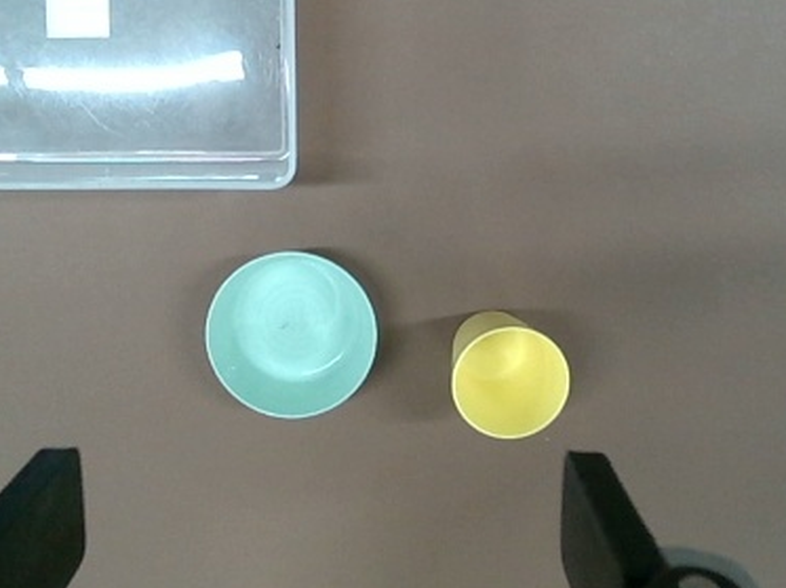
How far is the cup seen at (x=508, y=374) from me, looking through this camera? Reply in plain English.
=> 60.8 centimeters.
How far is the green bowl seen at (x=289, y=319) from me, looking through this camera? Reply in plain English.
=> 61.2 centimeters.
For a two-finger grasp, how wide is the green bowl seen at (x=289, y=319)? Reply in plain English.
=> Looks like 12.2 centimeters.
